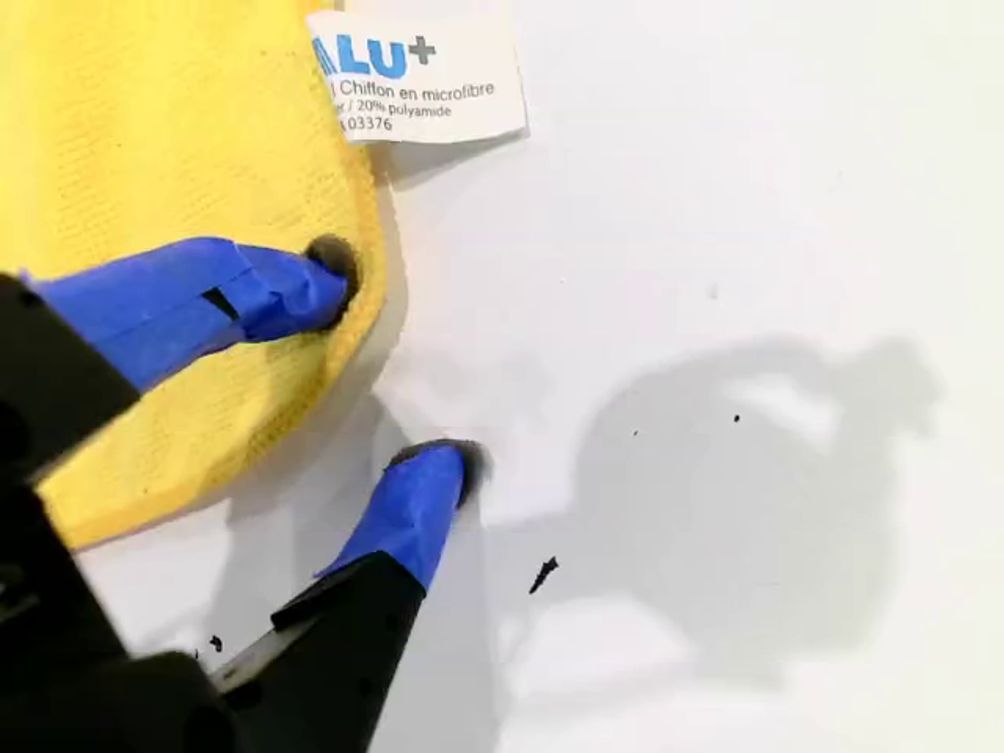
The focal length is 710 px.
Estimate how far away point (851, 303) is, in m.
0.129
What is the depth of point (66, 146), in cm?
17.0
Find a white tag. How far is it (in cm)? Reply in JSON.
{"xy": [416, 80], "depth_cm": 14.3}
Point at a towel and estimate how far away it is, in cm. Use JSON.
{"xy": [159, 141], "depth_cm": 16.5}
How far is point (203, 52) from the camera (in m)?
0.163
